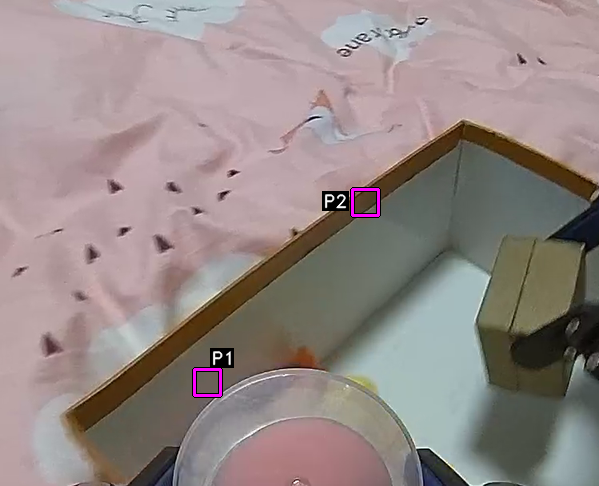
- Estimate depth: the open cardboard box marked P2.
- 32.8 cm
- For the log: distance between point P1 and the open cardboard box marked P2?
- 12.9 cm
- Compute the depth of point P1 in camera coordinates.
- 28.6 cm
